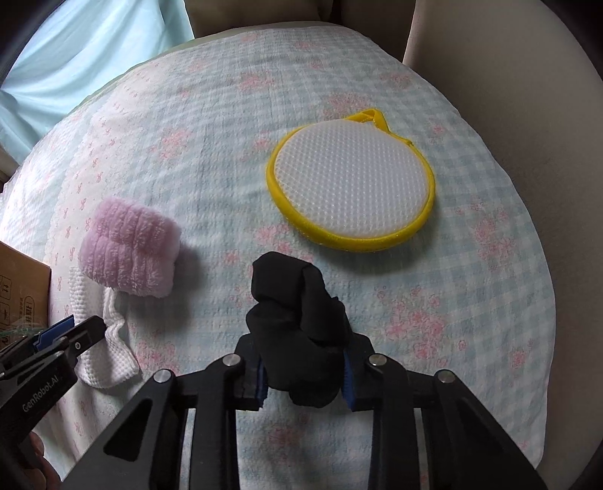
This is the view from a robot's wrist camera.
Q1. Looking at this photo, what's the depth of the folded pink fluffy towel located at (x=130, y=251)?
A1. 4 inches

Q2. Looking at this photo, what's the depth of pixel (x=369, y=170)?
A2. 5 inches

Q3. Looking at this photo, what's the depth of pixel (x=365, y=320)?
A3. 5 inches

